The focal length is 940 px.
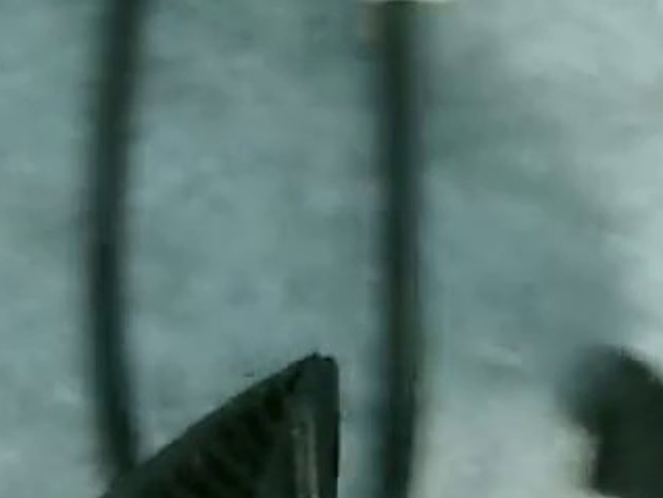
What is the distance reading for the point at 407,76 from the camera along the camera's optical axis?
0.347ft

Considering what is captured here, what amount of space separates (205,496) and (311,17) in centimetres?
5.3

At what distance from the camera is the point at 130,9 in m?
0.11

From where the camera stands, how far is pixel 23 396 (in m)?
0.12

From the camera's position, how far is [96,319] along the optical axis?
113 millimetres

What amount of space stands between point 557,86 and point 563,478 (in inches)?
1.84

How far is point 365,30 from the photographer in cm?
10.5

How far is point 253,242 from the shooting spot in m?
0.11

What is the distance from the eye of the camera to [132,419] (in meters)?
0.12

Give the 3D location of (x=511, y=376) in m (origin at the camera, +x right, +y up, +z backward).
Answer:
(0.021, -0.015, -0.110)

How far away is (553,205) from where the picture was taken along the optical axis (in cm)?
10.7

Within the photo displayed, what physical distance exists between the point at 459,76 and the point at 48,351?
0.06 m

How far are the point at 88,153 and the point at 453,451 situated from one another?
0.181 ft

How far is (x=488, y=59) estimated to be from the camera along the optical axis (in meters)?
0.10

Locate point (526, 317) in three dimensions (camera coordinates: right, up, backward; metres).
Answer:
(0.023, -0.008, -0.109)

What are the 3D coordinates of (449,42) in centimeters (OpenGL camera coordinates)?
(1.3, 2.3, -10.5)
